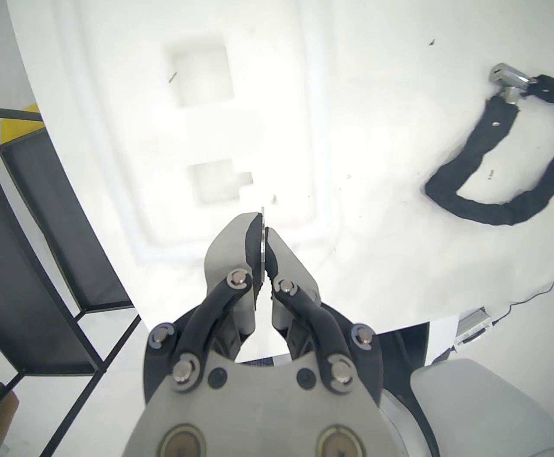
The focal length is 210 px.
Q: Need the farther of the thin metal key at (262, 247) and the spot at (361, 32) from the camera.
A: The spot at (361, 32).
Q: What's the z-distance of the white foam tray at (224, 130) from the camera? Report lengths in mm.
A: 175 mm.
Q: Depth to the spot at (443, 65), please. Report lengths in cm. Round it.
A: 19 cm.
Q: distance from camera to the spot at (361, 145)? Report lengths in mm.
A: 215 mm.
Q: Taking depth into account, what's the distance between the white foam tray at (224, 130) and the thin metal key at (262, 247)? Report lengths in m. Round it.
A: 0.11 m.
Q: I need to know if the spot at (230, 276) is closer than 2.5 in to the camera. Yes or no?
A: No.
